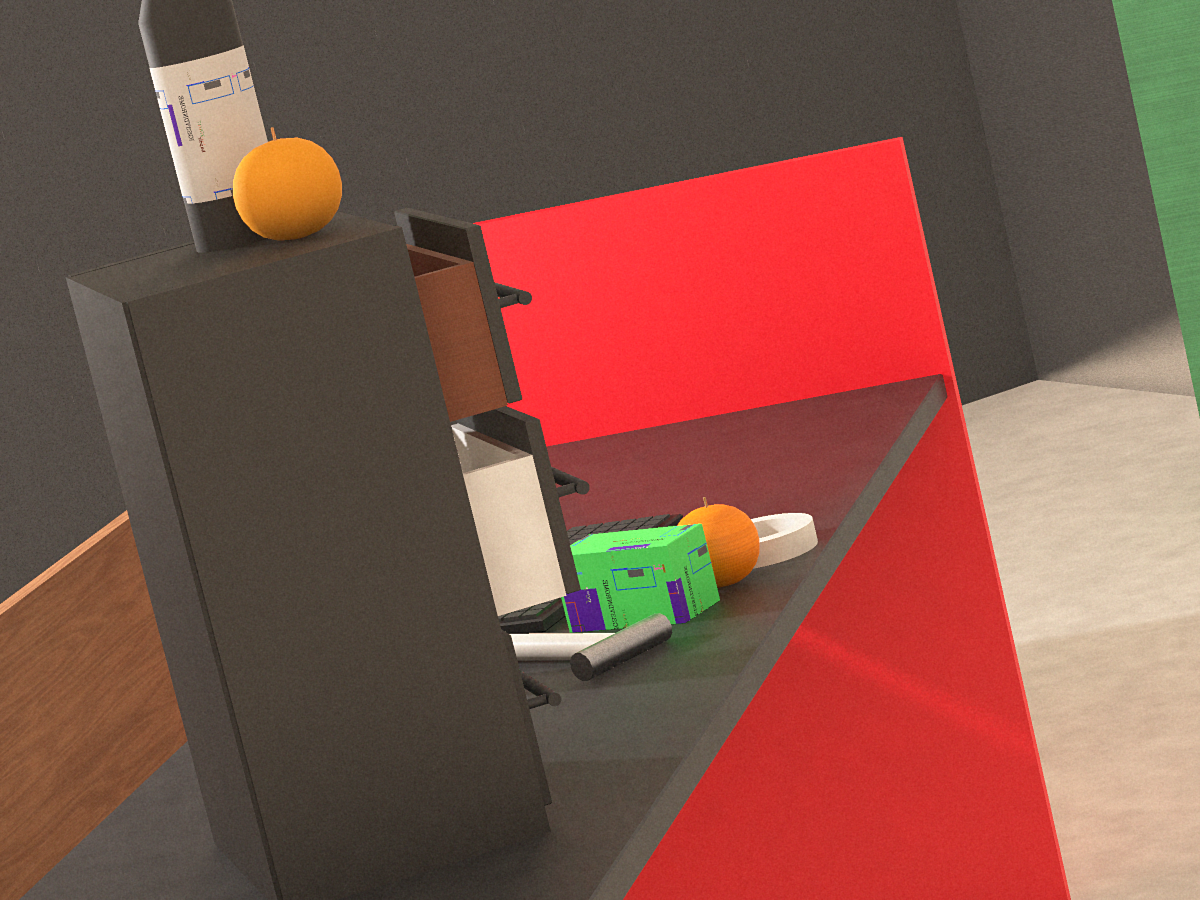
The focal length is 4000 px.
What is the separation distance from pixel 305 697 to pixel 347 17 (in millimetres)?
4144

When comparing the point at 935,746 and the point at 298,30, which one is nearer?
the point at 935,746

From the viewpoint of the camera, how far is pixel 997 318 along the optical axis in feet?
25.22

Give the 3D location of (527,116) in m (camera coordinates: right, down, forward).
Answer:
(-0.131, -0.603, 7.232)

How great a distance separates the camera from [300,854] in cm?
305.5

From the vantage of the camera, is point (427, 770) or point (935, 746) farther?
point (935, 746)

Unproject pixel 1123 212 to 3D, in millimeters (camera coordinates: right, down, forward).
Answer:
(954, -433, 7288)

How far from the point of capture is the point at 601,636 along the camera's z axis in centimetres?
359.5

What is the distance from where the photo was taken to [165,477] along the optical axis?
3006 millimetres

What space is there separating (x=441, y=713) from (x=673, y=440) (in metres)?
1.50

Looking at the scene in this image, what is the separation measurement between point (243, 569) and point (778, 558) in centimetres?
92.1

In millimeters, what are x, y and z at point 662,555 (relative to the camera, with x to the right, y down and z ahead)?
(57, 97, 3665)

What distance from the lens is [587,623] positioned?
372.9cm

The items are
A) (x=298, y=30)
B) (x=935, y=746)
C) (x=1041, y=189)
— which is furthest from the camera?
(x=1041, y=189)

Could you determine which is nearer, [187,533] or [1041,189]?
[187,533]

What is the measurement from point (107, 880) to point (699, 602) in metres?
0.69

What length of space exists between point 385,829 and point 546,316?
5.392 feet

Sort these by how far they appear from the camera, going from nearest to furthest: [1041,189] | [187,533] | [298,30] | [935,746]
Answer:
[187,533] → [935,746] → [298,30] → [1041,189]

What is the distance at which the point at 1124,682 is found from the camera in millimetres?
5538

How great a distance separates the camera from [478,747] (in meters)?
3.09

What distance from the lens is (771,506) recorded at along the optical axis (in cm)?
407.9

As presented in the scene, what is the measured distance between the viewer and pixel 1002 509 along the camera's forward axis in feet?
22.10

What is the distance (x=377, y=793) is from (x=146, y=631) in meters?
1.16
